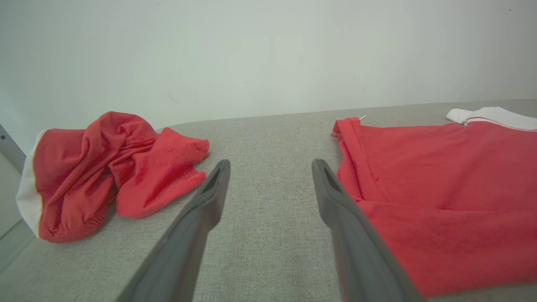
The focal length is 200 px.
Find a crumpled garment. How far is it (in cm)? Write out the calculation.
Pixel: (105, 171)
Opposite edges: (95, 121), (128, 217)
Apparent size = √((128 − 95)² + (217 − 121)²) = 102 px
True size ≈ 11.9 cm
Depth = focal length × true size / apparent size = 200 × 11.9 / 102 = 23.3 cm
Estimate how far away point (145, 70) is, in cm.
57.1
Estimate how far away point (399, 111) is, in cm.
40.6
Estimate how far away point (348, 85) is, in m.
0.606
